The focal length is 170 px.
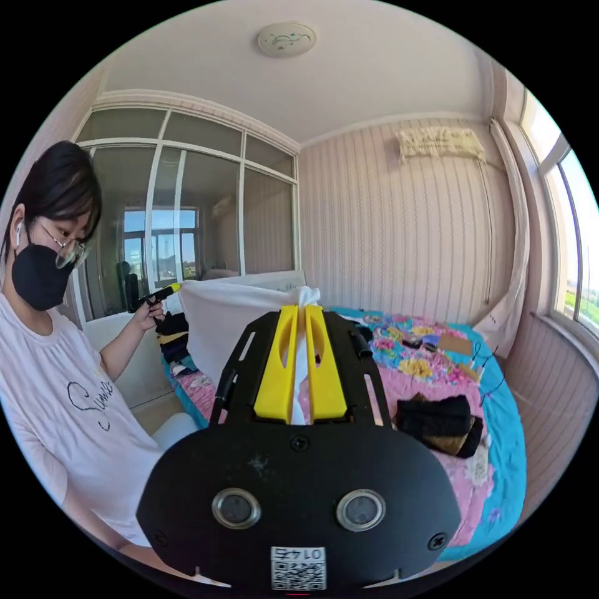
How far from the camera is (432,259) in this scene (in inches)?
52.00

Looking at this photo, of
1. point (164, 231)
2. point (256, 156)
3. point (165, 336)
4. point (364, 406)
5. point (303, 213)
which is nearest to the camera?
point (364, 406)

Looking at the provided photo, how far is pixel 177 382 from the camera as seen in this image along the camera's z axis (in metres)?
0.799

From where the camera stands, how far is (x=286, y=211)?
2107mm

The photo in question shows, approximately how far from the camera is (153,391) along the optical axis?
1105 millimetres

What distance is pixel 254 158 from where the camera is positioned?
144.9 centimetres

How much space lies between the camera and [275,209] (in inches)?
78.43

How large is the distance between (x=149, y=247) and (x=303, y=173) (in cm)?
197.4

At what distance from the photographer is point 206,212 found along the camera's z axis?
4.345 feet

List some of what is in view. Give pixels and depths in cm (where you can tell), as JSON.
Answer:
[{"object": "bed", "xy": [498, 449]}, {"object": "glass partition", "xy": [187, 211]}, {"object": "dark folded garment", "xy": [436, 424], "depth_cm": 40.1}, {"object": "white short sleeve", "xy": [218, 319]}]

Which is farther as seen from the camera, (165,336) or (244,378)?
(165,336)

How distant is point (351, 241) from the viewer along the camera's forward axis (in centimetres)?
178.4

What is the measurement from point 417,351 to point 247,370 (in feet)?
3.929

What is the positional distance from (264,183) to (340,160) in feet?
3.023

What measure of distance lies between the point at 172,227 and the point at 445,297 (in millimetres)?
2467

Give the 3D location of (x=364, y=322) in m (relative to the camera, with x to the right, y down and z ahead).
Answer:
(0.571, 0.142, 1.501)

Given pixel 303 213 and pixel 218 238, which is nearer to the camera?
pixel 218 238

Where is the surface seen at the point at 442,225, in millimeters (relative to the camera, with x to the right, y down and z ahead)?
(1292, -739, 1176)
